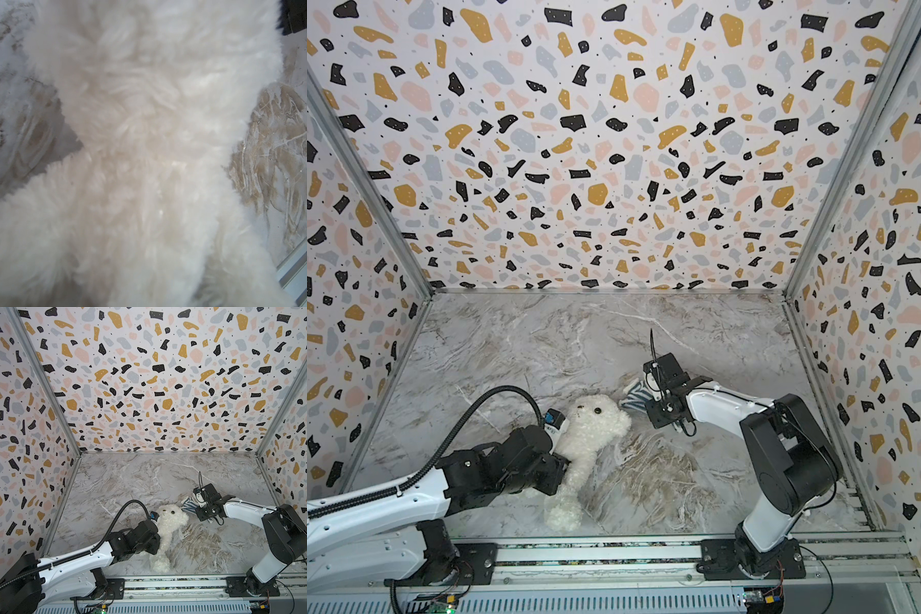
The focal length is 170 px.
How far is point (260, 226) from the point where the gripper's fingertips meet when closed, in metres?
0.173

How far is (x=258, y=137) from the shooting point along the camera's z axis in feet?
0.739

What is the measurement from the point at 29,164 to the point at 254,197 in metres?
0.239

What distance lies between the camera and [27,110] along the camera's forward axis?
15.0 cm

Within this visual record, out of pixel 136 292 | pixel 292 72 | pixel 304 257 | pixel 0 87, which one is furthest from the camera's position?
pixel 292 72

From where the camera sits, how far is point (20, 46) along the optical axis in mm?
159

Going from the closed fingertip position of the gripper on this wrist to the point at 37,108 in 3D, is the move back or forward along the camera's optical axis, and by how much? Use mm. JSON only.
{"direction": "forward", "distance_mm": 62}

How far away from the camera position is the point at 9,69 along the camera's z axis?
0.152 m

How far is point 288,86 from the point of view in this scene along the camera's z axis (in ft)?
0.850

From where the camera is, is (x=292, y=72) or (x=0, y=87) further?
(x=292, y=72)

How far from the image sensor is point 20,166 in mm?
141

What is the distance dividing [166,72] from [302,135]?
28.6 centimetres

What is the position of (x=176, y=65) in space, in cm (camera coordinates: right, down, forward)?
(0.6, -2.3, 5.0)

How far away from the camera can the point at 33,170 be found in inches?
5.64

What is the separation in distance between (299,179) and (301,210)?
0.122ft

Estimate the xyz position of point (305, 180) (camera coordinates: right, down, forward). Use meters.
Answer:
(0.201, 0.034, 0.237)

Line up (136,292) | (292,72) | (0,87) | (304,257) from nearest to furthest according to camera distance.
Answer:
(136,292)
(0,87)
(304,257)
(292,72)

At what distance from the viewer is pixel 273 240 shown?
206mm

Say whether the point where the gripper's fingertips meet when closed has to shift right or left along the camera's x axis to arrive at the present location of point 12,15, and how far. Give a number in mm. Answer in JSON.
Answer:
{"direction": "left", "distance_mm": 127}

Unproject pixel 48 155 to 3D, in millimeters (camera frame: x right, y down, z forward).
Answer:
(-93, 2, 149)

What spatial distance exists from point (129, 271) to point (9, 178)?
14.1 cm

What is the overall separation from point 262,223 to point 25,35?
0.310 metres

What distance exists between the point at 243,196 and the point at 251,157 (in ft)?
0.153

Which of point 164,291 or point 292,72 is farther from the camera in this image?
point 292,72

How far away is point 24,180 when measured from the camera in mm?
140

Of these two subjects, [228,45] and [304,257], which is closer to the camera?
[228,45]

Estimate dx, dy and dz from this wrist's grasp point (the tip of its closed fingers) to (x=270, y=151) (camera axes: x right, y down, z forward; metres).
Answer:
(0.155, -0.057, 0.136)
